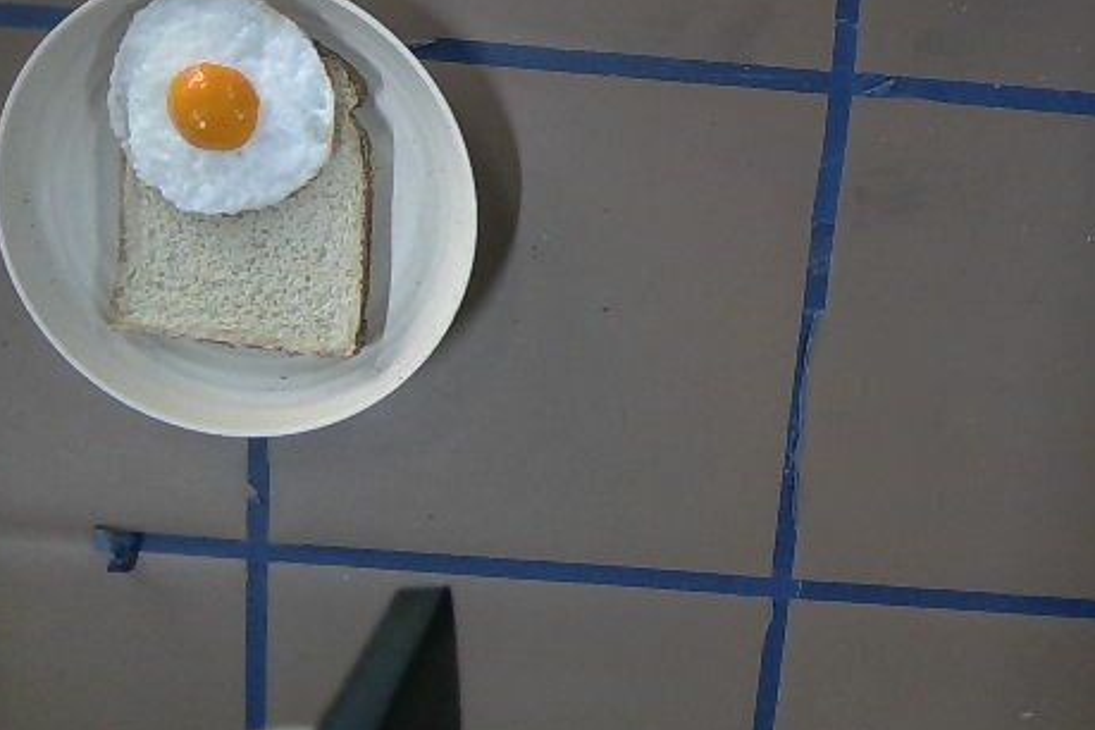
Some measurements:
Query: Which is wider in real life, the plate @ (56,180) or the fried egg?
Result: the plate
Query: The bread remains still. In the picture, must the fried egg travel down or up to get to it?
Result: down
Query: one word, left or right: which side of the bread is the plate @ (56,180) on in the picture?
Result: left
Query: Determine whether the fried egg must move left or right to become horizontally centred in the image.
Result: right
